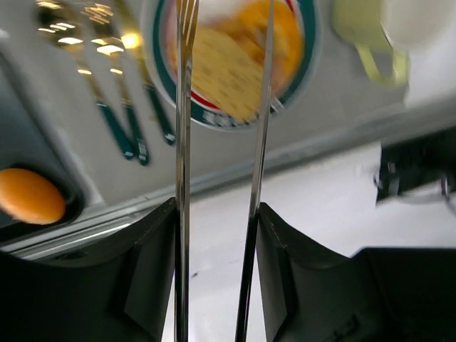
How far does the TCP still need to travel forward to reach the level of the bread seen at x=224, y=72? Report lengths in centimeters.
about 18.3 cm
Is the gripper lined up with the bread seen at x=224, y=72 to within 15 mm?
no
